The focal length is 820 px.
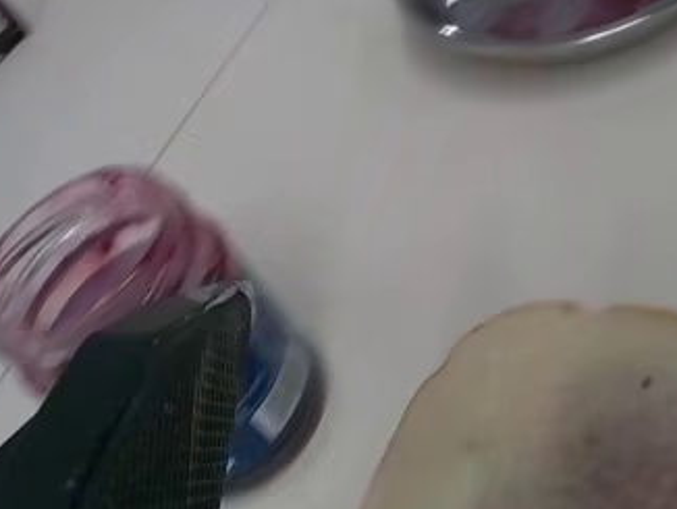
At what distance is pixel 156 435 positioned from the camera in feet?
0.252

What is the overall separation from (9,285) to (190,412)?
13.5cm

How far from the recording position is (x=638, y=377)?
0.641ft

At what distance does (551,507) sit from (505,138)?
0.469ft

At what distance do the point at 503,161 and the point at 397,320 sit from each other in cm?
6.9

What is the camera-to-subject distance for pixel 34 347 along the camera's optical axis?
191 millimetres

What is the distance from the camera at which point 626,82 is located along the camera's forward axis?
0.916 ft

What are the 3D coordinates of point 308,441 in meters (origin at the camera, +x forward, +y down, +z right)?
(0.243, 0.054, -0.008)

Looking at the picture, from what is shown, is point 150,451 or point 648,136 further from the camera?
point 648,136

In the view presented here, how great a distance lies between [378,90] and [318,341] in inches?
4.72

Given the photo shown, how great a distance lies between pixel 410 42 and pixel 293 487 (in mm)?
196

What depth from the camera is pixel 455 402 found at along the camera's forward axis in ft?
0.698

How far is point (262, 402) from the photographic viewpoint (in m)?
0.222

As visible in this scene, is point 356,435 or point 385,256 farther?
point 385,256

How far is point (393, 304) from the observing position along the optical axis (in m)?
0.262

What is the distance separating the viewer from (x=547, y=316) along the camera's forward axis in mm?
219

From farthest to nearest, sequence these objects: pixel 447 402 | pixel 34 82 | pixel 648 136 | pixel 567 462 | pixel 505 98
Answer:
pixel 34 82
pixel 505 98
pixel 648 136
pixel 447 402
pixel 567 462

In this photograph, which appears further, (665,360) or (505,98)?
(505,98)

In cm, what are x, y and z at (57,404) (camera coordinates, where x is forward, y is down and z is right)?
(7.4, 1.3, -2.3)

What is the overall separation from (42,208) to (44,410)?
153 mm

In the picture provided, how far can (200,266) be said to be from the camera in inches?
7.94

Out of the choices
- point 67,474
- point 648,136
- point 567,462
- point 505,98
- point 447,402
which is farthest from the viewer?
point 505,98

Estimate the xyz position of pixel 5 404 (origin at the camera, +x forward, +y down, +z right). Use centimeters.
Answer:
(30.9, 5.2, -11.4)
